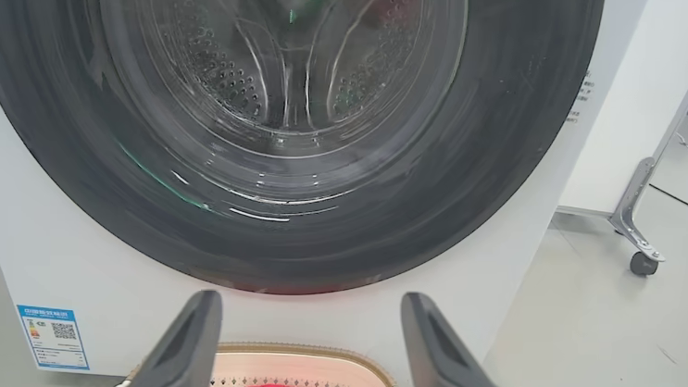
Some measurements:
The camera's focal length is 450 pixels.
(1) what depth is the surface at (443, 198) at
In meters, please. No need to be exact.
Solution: 0.39 meters
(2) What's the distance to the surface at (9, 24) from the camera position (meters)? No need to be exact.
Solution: 0.33 meters
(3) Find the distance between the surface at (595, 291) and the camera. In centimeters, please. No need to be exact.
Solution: 100 centimeters
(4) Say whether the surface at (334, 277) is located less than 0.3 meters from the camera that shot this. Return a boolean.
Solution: false
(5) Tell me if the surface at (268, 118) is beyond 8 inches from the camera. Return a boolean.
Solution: true
